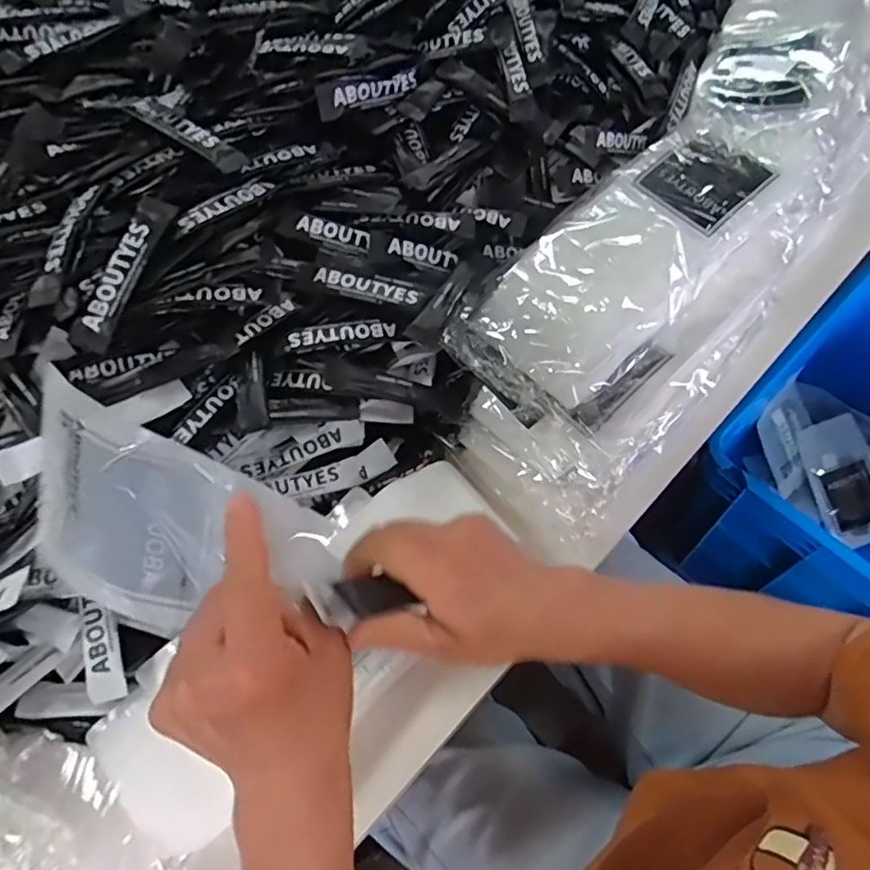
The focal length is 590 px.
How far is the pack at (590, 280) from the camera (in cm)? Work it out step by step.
Edge pixels: (500, 389), (761, 158)
Actual span ≈ 29.7 cm
Span in pixels = sqrt((761 - 500)^2 + (389 - 158)^2) = 349 px
Depth = focal length * actual span / span in pixels = 590 * 29.7 / 349 = 50.2 cm
